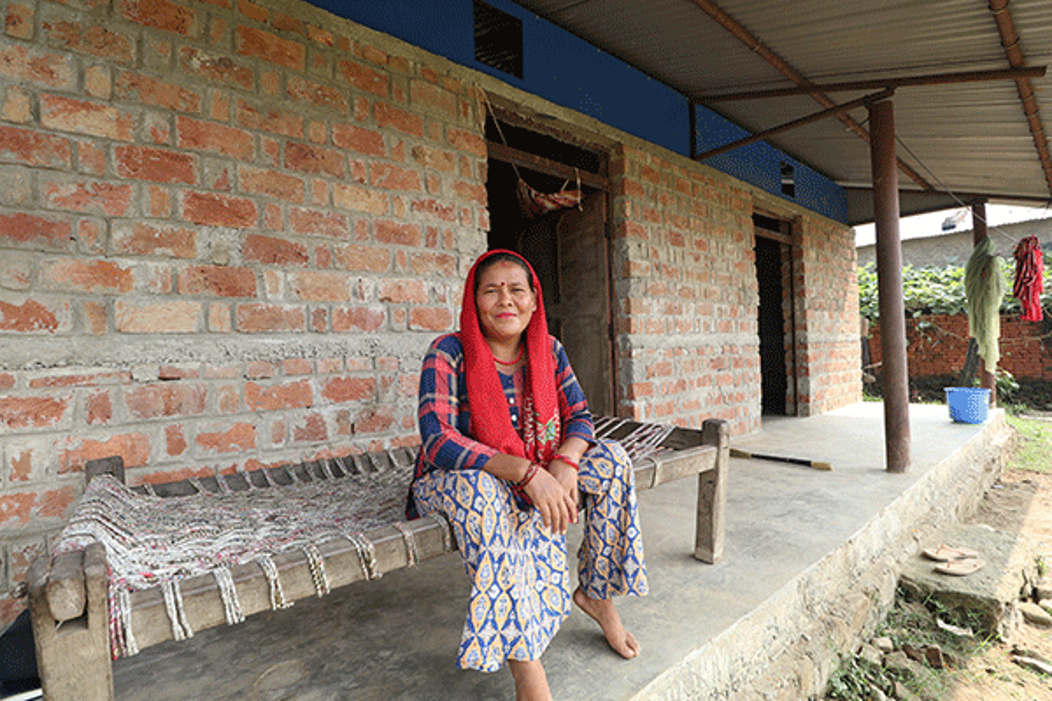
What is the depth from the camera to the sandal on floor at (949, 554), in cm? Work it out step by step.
Edge pixels: (924, 556), (975, 551)
True span across the view ≈ 29.4 cm
Apparent span = sqrt((975 - 924)^2 + (556 - 551)^2) = 51 px
Focal length ≈ 550 px
Distance from the camera = focal length * true span / apparent span = 550 * 29.4 / 51 = 317.1 cm
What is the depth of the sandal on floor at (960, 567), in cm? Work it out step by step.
Edge pixels: (934, 569), (984, 565)
True span across the view ≈ 27.1 cm
Apparent span = sqrt((984 - 934)^2 + (569 - 565)^2) = 50 px
Distance from the camera = focal length * true span / apparent span = 550 * 27.1 / 50 = 298.1 cm
